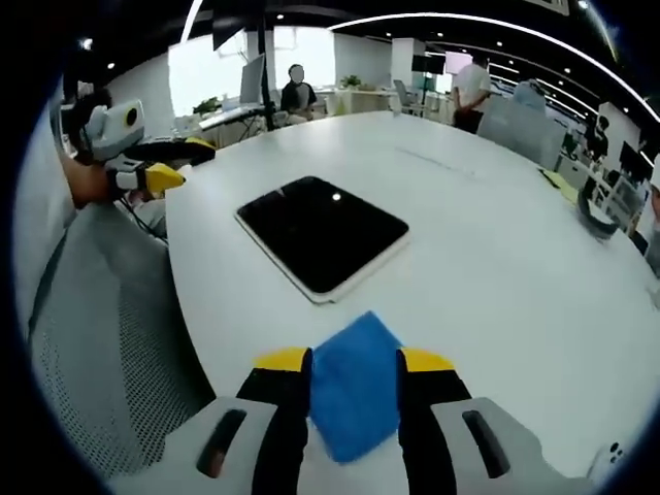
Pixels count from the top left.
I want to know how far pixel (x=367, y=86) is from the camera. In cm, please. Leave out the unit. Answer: 334.6
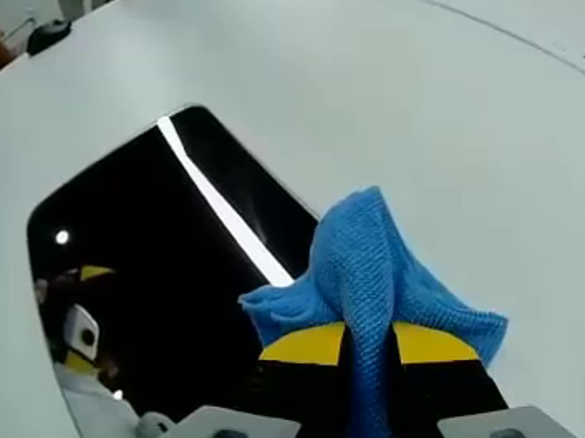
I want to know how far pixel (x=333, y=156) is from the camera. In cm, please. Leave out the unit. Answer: 19.4
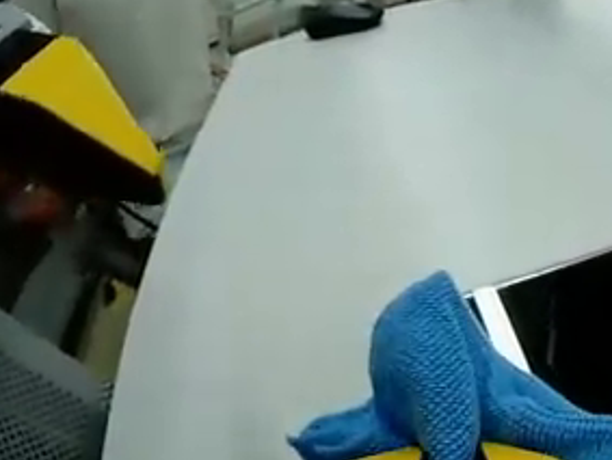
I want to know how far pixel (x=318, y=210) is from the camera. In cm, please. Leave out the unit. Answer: 24.6
